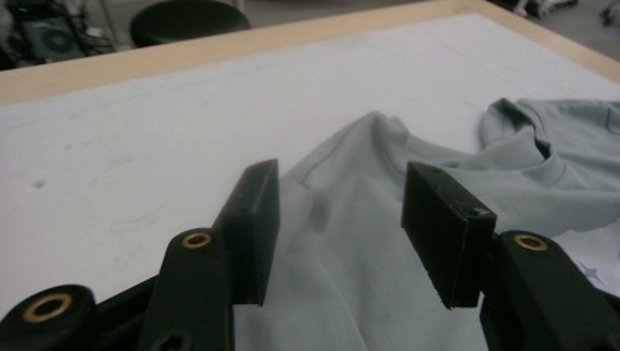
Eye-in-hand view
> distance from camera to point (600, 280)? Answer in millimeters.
178 mm
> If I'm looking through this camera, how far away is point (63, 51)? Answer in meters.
1.095 m
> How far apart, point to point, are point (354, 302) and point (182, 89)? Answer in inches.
8.4 in
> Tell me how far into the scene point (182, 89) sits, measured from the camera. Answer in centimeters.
26.2 cm
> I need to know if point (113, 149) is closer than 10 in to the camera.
yes
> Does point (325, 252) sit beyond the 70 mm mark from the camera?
yes
